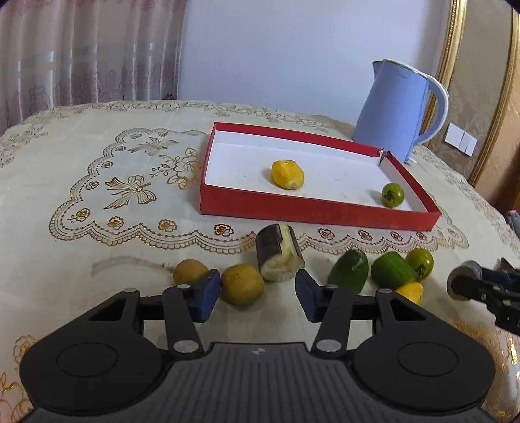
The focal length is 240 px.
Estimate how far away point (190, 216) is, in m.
0.23
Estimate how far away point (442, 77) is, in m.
0.65
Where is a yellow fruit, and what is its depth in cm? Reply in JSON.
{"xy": [286, 173], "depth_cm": 28.4}
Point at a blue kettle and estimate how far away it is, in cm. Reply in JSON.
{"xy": [392, 113], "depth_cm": 44.3}
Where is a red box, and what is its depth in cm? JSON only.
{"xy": [340, 169], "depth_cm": 37.3}
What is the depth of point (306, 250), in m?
0.23
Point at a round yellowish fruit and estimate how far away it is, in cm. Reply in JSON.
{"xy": [188, 272], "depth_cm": 15.7}
